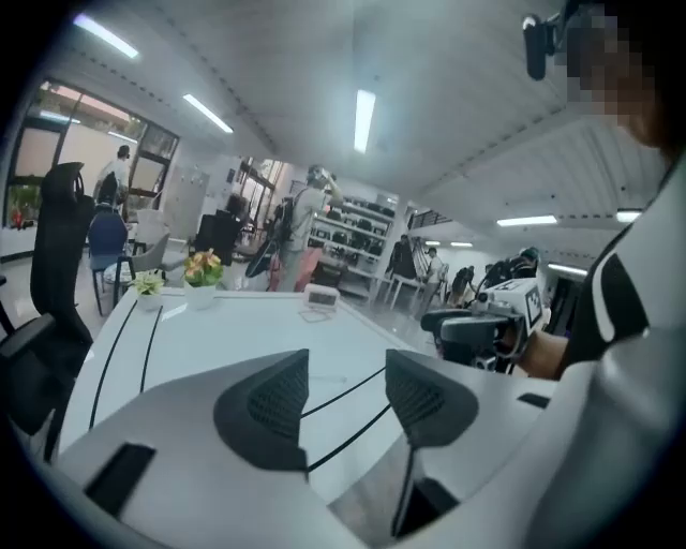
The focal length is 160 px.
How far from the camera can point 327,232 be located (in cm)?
338.3

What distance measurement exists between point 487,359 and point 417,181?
11.617ft

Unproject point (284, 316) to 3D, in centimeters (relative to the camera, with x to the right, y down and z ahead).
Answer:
(-19.4, 13.8, 48.3)

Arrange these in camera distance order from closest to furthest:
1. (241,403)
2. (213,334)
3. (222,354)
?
(241,403), (222,354), (213,334)

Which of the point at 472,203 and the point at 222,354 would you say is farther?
the point at 472,203

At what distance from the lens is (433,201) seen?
3172 mm

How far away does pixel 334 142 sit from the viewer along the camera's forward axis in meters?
2.458

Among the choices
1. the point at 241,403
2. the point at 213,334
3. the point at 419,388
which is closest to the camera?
the point at 241,403

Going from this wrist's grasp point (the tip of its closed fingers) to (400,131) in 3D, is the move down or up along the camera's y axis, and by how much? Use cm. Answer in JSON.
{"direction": "up", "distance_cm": 202.5}

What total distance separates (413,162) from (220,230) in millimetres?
3038

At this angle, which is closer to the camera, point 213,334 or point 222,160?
point 213,334

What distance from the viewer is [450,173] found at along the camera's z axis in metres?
2.186

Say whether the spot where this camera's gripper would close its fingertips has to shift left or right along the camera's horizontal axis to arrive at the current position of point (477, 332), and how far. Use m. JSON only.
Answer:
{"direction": "right", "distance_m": 0.156}

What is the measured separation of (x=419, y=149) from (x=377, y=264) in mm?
2323

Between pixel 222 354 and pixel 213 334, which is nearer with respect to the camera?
pixel 222 354

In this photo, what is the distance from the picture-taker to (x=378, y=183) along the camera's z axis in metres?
3.503

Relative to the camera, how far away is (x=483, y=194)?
7.055 ft

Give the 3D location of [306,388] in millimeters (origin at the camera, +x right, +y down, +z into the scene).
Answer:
(-26, 74, 90)

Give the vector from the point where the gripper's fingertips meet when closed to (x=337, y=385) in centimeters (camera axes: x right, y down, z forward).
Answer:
(-2.6, 17.7, 18.2)

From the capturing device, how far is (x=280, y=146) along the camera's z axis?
9.708 feet

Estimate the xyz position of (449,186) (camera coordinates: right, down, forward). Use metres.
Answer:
(1.847, -1.559, 2.400)

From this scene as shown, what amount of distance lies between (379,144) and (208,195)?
4.341 meters

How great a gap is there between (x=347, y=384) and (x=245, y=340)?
24.9 cm

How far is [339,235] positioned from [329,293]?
9.547 feet

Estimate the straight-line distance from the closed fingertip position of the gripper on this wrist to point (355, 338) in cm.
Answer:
41.8

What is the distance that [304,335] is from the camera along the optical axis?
43.2cm

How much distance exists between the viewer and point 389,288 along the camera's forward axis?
378.4cm
